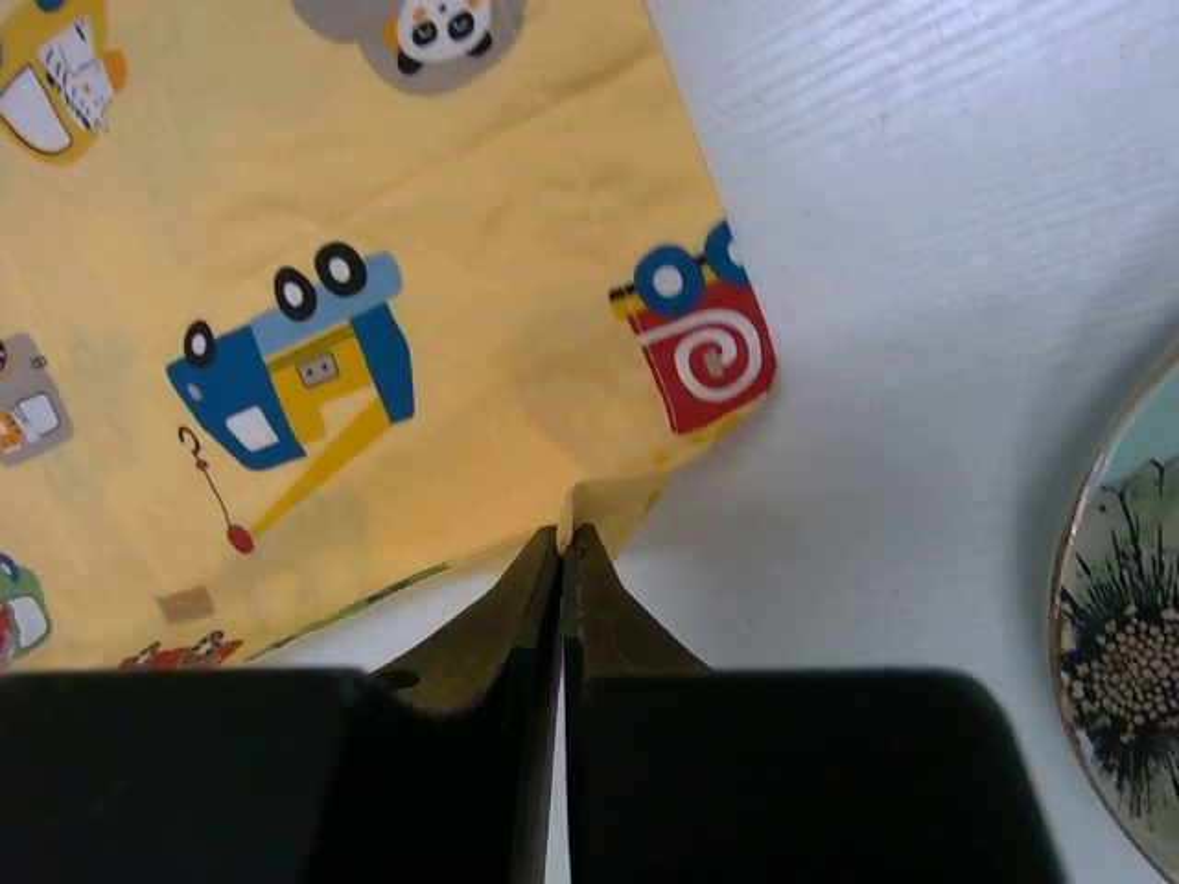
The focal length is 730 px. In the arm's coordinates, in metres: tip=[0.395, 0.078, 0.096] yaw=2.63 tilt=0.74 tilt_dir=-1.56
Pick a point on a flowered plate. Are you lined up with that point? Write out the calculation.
Flowered plate: pixel (1115, 597)
Going straight down, the gripper lands at: (673, 460)
Error right in the image ~ 0.106 m
Error up in the image ~ -0.016 m
Image right, in the arm's axes = (cos(yaw), sin(yaw)) = (cos(2.63), sin(2.63)) = (-0.872, 0.490)
Image up, in the arm's axes = (-sin(yaw), cos(yaw)) = (-0.490, -0.872)
Move = error right * image right + error up * image up = 0.106 * (-0.872, 0.490) + (-0.016) * (-0.490, -0.872) = (-0.085, 0.066) m
New position = tip + move = (0.395, 0.078) + (-0.085, 0.066) = (0.310, 0.144) m
Distance to move = sqrt((-0.085)**2 + 0.066**2) = 0.108 m
Lined up (within 0.02 m)? 0.108 >= 0.02, so no
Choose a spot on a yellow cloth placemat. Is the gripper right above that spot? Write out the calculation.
Yellow cloth placemat: pixel (378, 295)
Going straight down, the gripper lands at: (673, 460)
Error right in the image ~ -0.098 m
Error up in the image ~ 0.046 m
Image right, in the arm's axes = (cos(yaw), sin(yaw)) = (cos(2.63), sin(2.63)) = (-0.872, 0.490)
Image up, in the arm's axes = (-sin(yaw), cos(yaw)) = (-0.490, -0.872)
Move = error right * image right + error up * image up = -0.098 * (-0.872, 0.490) + 0.046 * (-0.490, -0.872) = (0.063, -0.088) m
New position = tip + move = (0.395, 0.078) + (0.063, -0.088) = (0.458, -0.010) m
Distance to move = sqrt(0.063**2 + (-0.088)**2) = 0.108 m
Lined up (within 0.02 m)? 0.108 >= 0.02, so no
